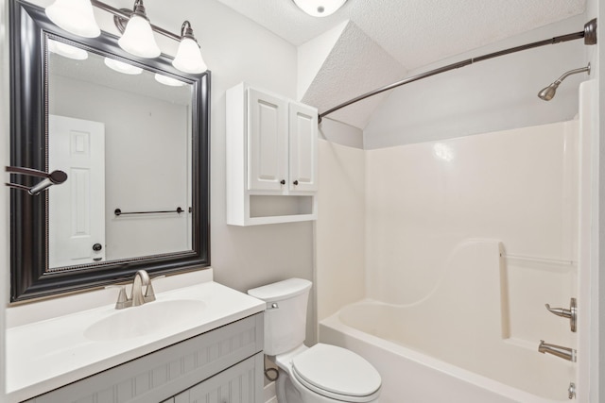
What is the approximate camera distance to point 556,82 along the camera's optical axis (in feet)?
4.27

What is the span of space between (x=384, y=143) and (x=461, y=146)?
2.20ft

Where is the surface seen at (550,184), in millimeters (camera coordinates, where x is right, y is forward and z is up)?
(1562, 1746, 107)

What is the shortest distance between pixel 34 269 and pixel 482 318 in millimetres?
2477

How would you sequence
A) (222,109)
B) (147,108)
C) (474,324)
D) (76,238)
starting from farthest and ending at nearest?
(474,324)
(222,109)
(147,108)
(76,238)

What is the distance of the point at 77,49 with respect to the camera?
3.63 ft

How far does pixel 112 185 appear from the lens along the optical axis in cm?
122

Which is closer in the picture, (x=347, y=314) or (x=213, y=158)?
(x=213, y=158)

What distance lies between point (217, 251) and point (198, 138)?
24.9 inches

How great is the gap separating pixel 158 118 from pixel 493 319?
2409mm

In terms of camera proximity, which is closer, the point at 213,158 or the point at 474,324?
the point at 213,158

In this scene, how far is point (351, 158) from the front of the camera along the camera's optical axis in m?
2.45

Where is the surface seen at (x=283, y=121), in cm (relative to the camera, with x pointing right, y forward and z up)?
(-12, 168, 49)

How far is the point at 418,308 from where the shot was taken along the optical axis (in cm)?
226

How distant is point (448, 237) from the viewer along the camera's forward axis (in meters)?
2.15

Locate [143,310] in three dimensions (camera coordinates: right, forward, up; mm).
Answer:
(-668, 1163, -460)

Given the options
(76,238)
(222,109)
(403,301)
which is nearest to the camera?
(76,238)

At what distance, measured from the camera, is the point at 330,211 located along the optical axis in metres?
2.24

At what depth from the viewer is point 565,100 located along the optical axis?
1.74 meters

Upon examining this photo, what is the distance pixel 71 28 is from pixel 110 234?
799 millimetres

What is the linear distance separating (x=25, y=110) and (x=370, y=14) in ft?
5.83

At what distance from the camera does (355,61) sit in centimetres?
202

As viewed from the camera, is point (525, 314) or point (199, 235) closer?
point (199, 235)
